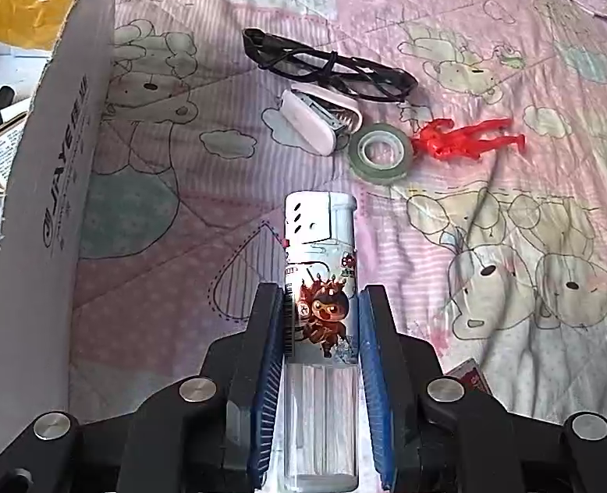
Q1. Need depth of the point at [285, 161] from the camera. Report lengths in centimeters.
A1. 33.7cm

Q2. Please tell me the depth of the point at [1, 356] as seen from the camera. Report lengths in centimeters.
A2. 13.5cm

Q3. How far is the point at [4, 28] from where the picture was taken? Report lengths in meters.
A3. 0.297m

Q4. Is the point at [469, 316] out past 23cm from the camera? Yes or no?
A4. yes

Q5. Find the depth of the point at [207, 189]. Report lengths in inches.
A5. 12.3in

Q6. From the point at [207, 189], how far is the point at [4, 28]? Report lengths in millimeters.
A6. 217mm

